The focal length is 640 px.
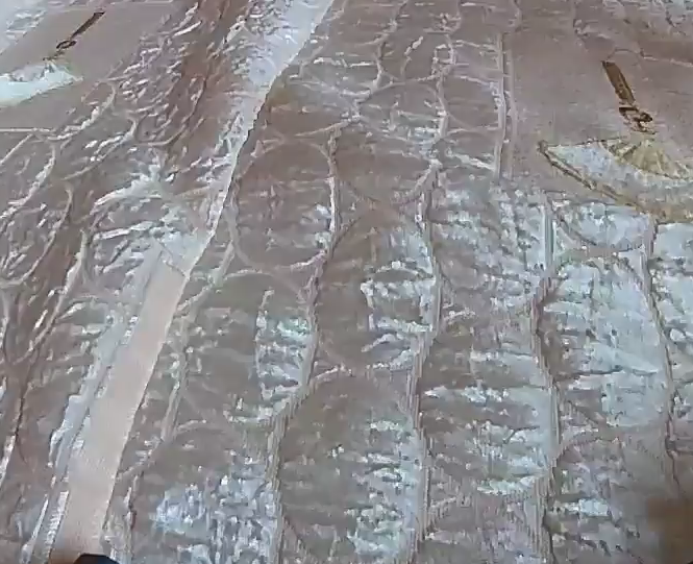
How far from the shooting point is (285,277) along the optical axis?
0.535 feet

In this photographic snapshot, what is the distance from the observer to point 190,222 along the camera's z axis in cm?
18.2

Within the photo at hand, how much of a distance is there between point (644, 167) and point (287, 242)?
0.384ft

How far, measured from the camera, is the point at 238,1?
30.8cm

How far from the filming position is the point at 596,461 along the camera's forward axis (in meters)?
0.120

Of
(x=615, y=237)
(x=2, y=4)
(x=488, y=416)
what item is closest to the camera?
(x=488, y=416)

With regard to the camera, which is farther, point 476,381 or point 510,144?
point 510,144

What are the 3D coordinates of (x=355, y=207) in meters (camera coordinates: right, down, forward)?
(0.002, -0.021, 0.181)

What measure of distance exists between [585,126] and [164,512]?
0.180m

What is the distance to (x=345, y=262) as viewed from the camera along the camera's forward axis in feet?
0.542

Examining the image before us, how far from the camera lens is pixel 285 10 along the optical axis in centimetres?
29.2

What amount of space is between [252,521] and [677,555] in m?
0.085

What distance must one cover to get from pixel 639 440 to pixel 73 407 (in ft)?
0.420

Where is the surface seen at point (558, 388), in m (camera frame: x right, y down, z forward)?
(0.046, 0.023, 0.134)

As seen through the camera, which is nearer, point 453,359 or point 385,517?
point 385,517

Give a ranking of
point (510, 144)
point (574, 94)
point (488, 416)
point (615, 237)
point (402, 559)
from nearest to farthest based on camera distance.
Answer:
point (402, 559) → point (488, 416) → point (615, 237) → point (510, 144) → point (574, 94)

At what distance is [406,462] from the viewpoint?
0.124m

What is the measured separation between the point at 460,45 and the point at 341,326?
6.35 inches

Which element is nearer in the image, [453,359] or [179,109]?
[453,359]

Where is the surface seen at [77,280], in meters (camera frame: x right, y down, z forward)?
(-0.075, -0.002, 0.169)

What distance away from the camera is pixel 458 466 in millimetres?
122

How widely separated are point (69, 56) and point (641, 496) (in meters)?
0.306

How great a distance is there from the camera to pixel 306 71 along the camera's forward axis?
244 millimetres
